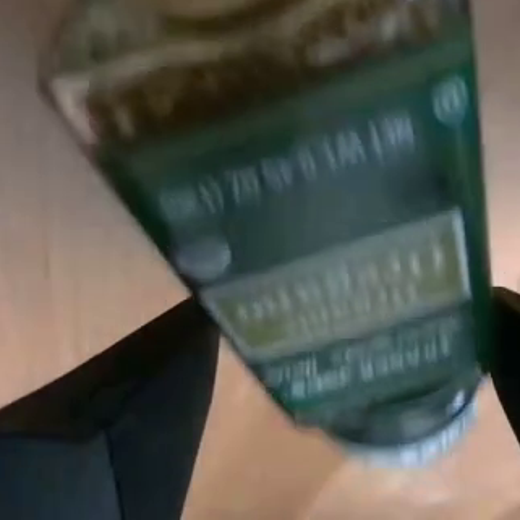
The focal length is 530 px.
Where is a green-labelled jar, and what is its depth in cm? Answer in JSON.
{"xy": [313, 214], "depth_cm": 6.3}
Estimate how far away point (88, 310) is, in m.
0.136
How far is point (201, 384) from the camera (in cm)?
9.6
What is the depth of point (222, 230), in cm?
6.4
